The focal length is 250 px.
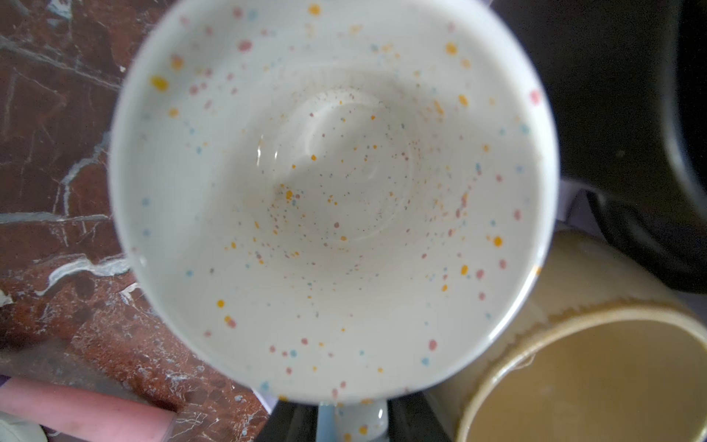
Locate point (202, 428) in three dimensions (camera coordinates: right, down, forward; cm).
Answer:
(-12.3, 15.9, 20.2)

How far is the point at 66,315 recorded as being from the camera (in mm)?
169

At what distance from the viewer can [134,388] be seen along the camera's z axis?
0.19 m

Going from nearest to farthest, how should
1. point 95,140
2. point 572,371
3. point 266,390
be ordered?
point 266,390 < point 572,371 < point 95,140

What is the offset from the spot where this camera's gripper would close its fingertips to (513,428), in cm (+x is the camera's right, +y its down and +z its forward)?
(7.2, 3.5, 1.5)

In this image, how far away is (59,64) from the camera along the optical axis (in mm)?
126

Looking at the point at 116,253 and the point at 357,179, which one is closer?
the point at 357,179

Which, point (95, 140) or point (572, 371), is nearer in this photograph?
point (572, 371)

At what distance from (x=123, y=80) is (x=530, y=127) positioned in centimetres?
18.1

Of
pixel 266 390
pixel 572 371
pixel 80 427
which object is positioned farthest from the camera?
pixel 80 427

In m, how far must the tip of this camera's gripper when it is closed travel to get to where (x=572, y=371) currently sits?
0.10

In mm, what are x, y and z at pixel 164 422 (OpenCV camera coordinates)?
(-137, 138, 181)

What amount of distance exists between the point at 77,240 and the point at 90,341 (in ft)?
0.24

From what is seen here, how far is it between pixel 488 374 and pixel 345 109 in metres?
0.11

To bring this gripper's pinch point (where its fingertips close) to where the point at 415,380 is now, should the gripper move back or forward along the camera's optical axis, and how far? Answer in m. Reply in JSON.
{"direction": "back", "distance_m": 0.029}

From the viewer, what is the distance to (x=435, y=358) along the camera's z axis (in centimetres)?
6.5

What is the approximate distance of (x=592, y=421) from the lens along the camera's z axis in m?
0.10

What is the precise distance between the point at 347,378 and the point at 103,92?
0.18 metres

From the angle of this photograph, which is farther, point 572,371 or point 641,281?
point 572,371

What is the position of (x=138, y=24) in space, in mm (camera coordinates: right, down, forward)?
(-105, -90, 122)

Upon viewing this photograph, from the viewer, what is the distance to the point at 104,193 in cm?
14.5

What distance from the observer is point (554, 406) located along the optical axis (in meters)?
0.11

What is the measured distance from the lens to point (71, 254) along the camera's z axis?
156 millimetres

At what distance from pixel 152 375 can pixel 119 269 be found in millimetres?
83

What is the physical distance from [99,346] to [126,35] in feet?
0.63

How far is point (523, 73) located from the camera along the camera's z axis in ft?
0.14

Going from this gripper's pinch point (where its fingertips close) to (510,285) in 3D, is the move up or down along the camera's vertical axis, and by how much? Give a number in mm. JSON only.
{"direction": "up", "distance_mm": 37}
